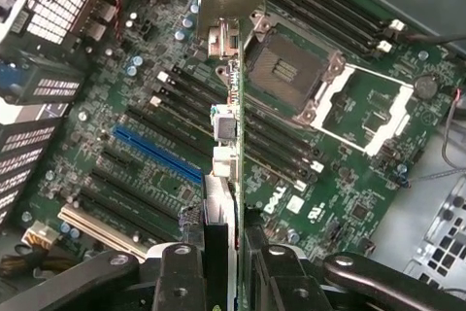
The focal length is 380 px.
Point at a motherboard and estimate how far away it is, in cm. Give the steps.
Position in the image: (347, 101)
Endpoints: (86, 49), (387, 207)
Span in the image = √((387 − 86)² + (207 − 49)²) = 340 px
True span ≈ 29.4 cm
Depth = focal length × true span / span in the image = 380 × 29.4 / 340 = 32.9 cm
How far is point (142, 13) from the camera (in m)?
0.32
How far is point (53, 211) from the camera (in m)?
0.33
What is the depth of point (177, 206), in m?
0.33
